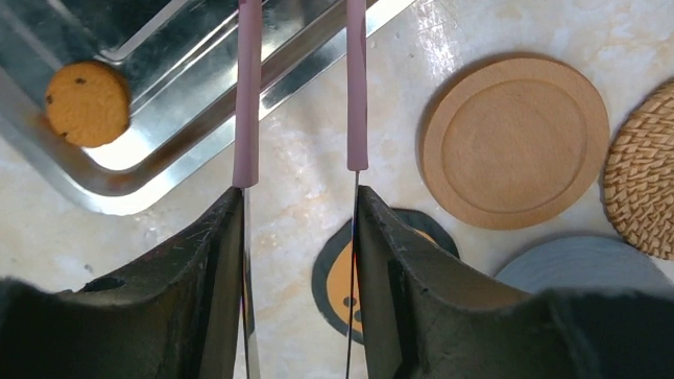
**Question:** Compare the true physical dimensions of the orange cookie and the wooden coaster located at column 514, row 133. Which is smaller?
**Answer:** the orange cookie

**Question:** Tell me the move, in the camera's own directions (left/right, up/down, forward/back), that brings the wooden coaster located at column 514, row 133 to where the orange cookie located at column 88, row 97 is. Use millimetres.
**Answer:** left: 206 millimetres, up: 17 millimetres, forward: 1 millimetre

